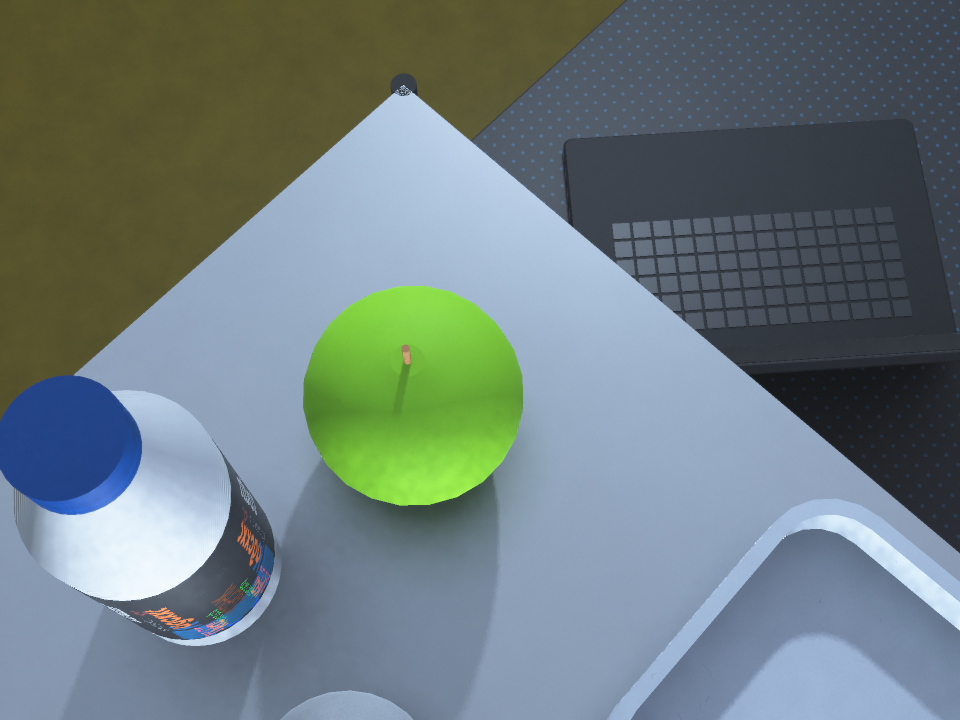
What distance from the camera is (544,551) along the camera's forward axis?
42.7 cm

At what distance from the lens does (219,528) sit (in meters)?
0.335

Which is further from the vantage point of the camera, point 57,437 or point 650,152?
point 650,152

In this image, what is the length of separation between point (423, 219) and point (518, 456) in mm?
98

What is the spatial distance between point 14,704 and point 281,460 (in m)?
0.117

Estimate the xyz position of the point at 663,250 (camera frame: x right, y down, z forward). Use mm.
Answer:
(170, -102, 1168)

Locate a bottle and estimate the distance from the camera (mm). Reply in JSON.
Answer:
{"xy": [138, 509], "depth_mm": 304}

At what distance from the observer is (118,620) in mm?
420

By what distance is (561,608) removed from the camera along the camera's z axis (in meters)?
0.420

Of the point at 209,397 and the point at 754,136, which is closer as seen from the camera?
the point at 209,397

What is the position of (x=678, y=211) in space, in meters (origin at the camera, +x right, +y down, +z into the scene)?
(0.187, -0.140, 1.183)

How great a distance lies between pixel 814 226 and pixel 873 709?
0.829 meters

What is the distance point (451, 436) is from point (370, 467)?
2.7 cm

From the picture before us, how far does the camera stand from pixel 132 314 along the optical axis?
183.4 cm

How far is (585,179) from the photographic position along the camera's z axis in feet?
3.924

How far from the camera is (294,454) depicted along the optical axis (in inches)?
17.29

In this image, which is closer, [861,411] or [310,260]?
[310,260]

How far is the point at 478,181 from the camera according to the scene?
47.6 cm
